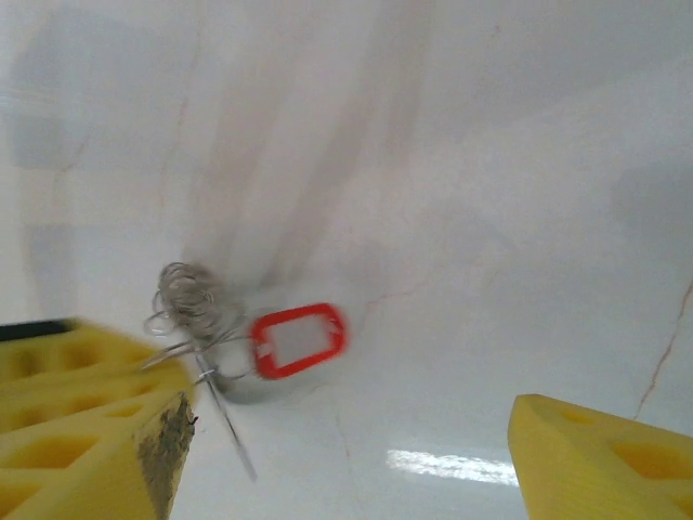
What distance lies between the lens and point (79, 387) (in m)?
0.113

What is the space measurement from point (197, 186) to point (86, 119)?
14.4 cm

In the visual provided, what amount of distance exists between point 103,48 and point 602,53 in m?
0.310

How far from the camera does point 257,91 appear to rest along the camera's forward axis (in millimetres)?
216

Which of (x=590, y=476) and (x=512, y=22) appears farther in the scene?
(x=512, y=22)

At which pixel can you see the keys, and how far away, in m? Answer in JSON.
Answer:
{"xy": [301, 339], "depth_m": 0.215}

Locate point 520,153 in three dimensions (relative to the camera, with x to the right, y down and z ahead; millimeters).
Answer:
(61, -37, 148)

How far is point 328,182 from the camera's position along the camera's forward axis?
0.644 ft

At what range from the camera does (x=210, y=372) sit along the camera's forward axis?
263mm

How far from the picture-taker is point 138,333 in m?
0.312

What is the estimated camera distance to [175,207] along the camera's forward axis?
266mm

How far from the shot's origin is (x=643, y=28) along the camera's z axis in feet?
0.408

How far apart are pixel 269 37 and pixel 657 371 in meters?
0.211

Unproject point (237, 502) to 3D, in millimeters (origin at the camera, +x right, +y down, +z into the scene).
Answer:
(-67, 151, 264)

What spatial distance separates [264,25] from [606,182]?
0.557 feet

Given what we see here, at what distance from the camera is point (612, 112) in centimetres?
13.1

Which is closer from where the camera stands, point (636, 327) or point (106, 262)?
point (636, 327)

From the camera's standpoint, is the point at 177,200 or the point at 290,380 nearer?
the point at 290,380
